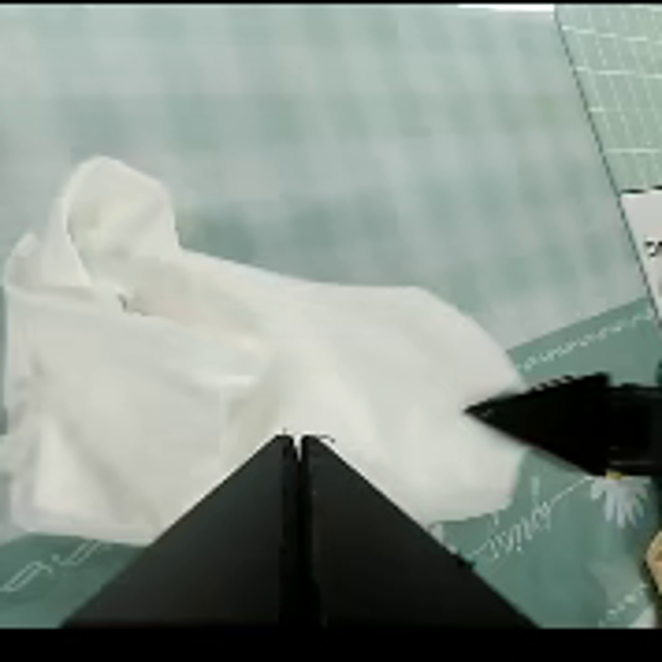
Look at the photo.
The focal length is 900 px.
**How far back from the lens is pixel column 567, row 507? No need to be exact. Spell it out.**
thirty inches

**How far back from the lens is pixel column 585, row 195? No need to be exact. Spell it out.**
thirty-seven inches

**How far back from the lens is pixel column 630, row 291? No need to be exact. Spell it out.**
thirty-seven inches

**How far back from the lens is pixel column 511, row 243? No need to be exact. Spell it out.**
thirty-two inches

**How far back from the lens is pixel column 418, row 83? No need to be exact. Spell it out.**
thirty-one inches

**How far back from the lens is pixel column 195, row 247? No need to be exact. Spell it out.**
twenty-two inches

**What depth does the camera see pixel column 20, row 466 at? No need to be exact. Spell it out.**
eighteen inches

